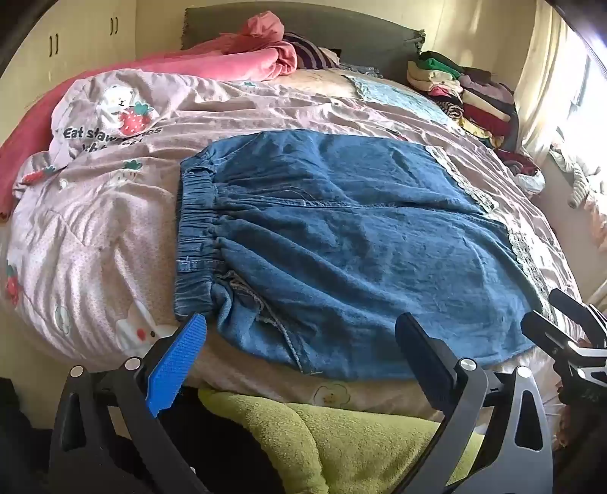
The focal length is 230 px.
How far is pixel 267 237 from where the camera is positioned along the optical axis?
188 mm

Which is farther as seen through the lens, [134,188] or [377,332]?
[134,188]

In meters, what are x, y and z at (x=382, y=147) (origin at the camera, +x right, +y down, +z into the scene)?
(0.145, -0.184, 0.371)

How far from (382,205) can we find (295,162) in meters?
0.11

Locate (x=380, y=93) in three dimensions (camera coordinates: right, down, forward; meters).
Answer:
(0.373, -0.734, 0.868)

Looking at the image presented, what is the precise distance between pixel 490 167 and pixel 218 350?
2.484ft

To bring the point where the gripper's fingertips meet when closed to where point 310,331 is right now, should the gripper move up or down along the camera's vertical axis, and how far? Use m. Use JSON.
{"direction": "down", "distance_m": 0.022}

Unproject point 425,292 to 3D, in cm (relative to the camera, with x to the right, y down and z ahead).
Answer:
(11.6, 4.0, 19.4)

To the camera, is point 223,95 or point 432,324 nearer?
point 432,324

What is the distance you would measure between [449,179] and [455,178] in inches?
0.93

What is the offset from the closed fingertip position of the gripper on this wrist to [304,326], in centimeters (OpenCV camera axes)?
(0.2, 1.9, 2.6)

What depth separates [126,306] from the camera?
0.16 meters

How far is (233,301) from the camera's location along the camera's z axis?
0.523 ft

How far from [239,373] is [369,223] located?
179 mm

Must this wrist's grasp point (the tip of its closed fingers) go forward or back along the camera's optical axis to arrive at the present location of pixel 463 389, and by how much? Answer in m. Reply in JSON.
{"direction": "back", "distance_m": 0.079}

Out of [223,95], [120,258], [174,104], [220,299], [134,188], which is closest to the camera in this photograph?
[220,299]

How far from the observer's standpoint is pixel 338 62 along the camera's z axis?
1409 millimetres

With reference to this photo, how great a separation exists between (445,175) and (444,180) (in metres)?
0.03

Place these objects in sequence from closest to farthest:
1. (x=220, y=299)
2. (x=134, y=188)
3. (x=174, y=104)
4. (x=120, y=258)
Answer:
(x=220, y=299)
(x=120, y=258)
(x=134, y=188)
(x=174, y=104)

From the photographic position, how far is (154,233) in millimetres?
195

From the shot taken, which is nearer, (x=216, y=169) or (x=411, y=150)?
(x=216, y=169)

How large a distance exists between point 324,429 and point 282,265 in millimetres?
124

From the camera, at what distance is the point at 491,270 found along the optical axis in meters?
0.22

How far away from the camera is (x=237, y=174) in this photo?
247 mm

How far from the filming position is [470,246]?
0.23 meters

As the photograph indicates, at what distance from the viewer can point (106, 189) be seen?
0.752 ft

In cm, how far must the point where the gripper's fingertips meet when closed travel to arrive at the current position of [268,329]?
4.1
